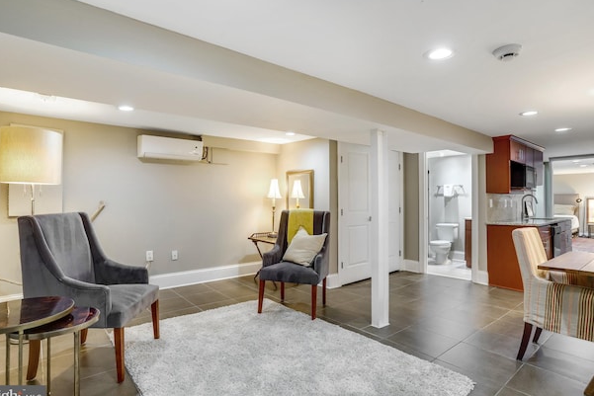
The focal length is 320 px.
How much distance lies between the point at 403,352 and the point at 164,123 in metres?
3.56

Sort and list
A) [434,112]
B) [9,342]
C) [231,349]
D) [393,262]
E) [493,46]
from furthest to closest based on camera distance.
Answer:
[393,262] → [434,112] → [231,349] → [493,46] → [9,342]

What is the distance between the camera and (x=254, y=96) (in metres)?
2.10

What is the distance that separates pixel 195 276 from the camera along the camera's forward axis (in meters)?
4.60

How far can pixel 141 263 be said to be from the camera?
4.21 meters

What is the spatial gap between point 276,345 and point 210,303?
4.49 feet

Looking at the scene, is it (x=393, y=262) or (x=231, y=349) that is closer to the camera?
(x=231, y=349)

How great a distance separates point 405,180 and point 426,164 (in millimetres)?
417

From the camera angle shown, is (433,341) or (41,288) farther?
(433,341)

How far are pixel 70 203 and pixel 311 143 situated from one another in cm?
316

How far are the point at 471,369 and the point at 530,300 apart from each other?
69cm

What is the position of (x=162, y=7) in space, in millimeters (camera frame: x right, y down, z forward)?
(-636, -902, 1510)

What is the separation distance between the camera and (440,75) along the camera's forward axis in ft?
7.72

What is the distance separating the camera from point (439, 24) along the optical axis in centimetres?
167

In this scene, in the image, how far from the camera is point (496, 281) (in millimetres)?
4539

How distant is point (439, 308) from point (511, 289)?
1550 millimetres

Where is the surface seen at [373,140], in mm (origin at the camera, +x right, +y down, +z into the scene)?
(741, -559, 3139)

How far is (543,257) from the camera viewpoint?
277 cm

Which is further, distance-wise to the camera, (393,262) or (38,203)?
(393,262)

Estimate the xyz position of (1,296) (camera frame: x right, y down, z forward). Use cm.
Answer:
(-317, 106, 341)

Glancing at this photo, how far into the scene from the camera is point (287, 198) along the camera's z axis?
5198 millimetres

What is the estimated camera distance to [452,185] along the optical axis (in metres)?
6.55

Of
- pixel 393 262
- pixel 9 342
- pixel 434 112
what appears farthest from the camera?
pixel 393 262
